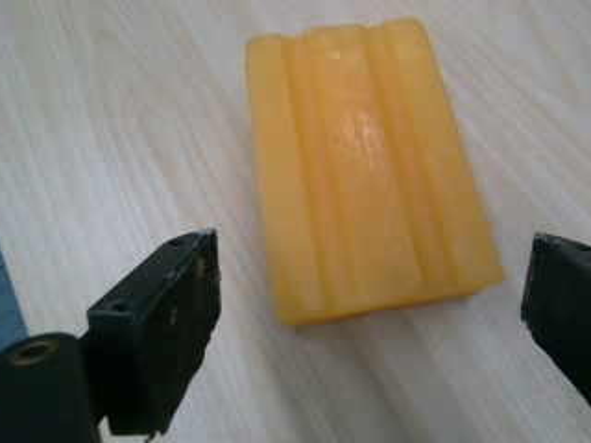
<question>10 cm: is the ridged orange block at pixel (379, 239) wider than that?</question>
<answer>no</answer>
